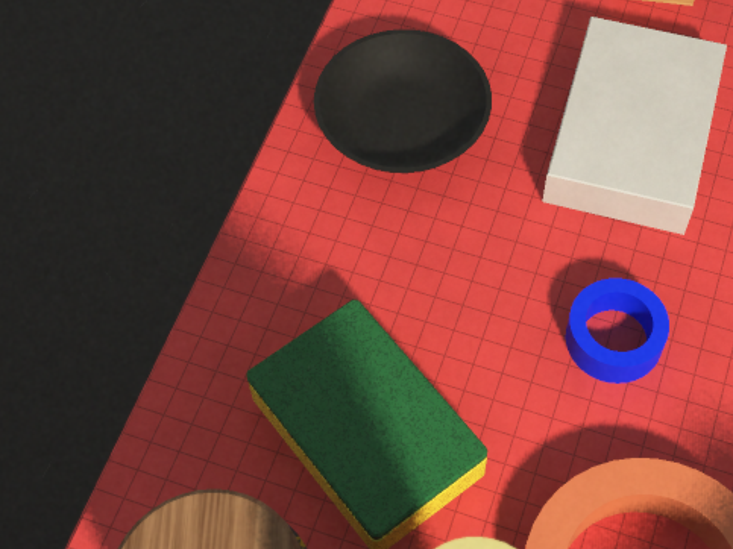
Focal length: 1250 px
Prompt: what is distance between the bowl located at [402, 100] and the box located at [636, 125]
Use a full sentence.
Response: As the crow flies, the bowl located at [402, 100] to the box located at [636, 125] is 12.7 centimeters.

Prompt: Is the camera closer to the sponge located at [368, 425] than to the point at [324, 9]? Return a boolean.
Response: true

Prompt: distance camera the box located at [636, 125]
Use a full sentence.
Response: The camera is separated from the box located at [636, 125] by 64.2 centimeters.

Prompt: How far back from the lens is the point at [726, 241]? Use a full sentence.
Response: The range from the camera to the point at [726, 241] is 63.7 centimeters.

